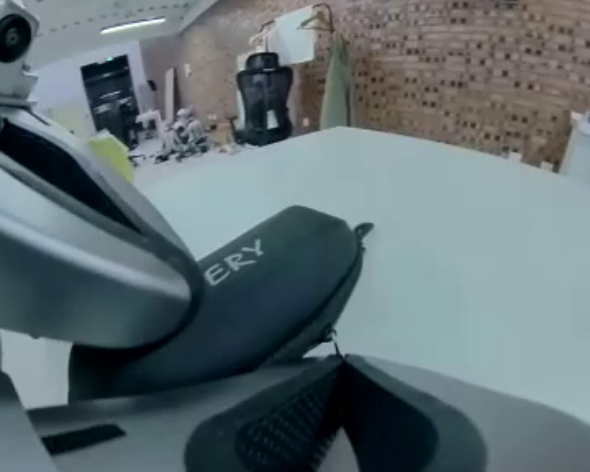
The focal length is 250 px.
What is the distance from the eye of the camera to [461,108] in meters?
1.483

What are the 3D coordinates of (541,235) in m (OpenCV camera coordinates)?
(0.234, -0.001, 0.167)

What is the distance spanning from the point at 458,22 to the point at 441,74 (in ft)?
1.354

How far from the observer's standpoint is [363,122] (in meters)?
2.264

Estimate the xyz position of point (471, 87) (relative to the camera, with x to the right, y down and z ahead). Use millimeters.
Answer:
(1229, -1098, 1347)

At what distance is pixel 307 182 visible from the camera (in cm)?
32.3

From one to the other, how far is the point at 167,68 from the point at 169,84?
1.535 feet

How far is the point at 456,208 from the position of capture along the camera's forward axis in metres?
0.228

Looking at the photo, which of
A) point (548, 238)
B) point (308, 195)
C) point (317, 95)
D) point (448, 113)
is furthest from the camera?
point (317, 95)

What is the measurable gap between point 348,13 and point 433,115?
125.9 centimetres

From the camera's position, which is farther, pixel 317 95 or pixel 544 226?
pixel 317 95

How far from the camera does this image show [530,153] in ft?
3.956

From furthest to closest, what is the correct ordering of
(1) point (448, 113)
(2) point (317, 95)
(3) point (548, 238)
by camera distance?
(2) point (317, 95)
(1) point (448, 113)
(3) point (548, 238)

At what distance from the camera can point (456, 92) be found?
4.758 ft

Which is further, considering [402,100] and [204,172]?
[402,100]

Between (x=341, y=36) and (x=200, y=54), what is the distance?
156.51 inches

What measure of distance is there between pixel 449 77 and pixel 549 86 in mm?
723

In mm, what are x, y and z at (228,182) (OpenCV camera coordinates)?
(-98, -77, 362)

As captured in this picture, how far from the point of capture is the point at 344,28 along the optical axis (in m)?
1.893

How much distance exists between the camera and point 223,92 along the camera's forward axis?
414.7 centimetres

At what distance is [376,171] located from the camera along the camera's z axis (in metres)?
0.332

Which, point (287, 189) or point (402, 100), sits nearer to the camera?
point (287, 189)

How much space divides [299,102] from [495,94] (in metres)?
2.137
